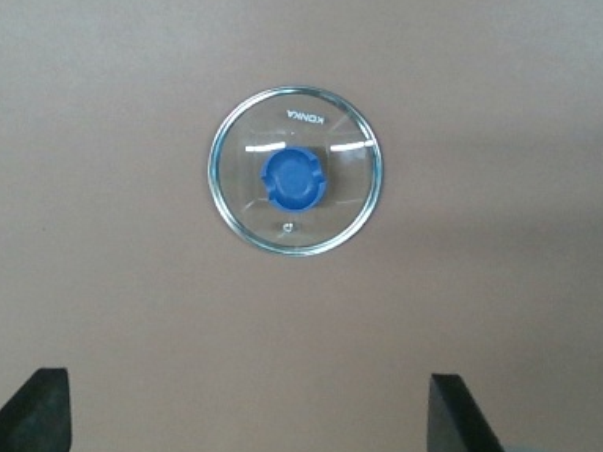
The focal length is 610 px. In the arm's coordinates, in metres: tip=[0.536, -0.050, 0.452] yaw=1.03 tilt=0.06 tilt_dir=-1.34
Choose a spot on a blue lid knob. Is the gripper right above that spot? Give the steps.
Blue lid knob: pixel (292, 175)
Spot straight below the gripper: (295, 190)
Gap right in the picture ~ -0.003 m
Gap up in the picture ~ 0.013 m
Picture right, in the arm's axes = (cos(yaw), sin(yaw)) = (cos(1.03), sin(1.03)) = (0.515, 0.857)
Picture up, in the arm's axes = (-sin(yaw), cos(yaw)) = (-0.857, 0.515)
Move = gap right * picture right + gap up * picture up = -0.003 * (0.515, 0.857) + 0.013 * (-0.857, 0.515) = (-0.013, 0.004) m
New position = tip + move = (0.536, -0.050) + (-0.013, 0.004) = (0.523, -0.046) m
Distance to move = sqrt((-0.013)**2 + 0.004**2) = 0.014 m
Lined up (within 0.02 m)? 0.014 < 0.02, so yes
